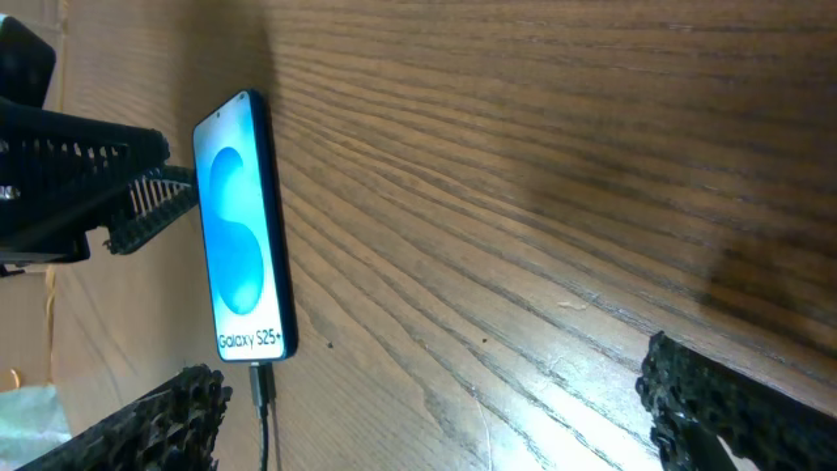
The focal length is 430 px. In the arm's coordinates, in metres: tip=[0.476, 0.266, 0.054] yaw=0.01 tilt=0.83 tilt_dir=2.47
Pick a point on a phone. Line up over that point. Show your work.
Phone: pixel (245, 247)
Where the gripper would land: (535, 346)
Gap right in the image ~ -0.179 m
Gap up in the image ~ 0.034 m
Image right, in the arm's axes = (cos(yaw), sin(yaw)) = (cos(0.01), sin(0.01)) = (1.000, 0.010)
Image up, in the arm's axes = (-sin(yaw), cos(yaw)) = (-0.010, 1.000)
Move = gap right * image right + gap up * image up = -0.179 * (1.000, 0.010) + 0.034 * (-0.010, 1.000) = (-0.179, 0.032) m
Target = tip + move = (0.476, 0.266) + (-0.179, 0.032) = (0.297, 0.298) m
Length of the move = sqrt((-0.179)**2 + 0.032**2) = 0.182 m
Lined up already (within 0.02 m)? 0.182 >= 0.02, so no
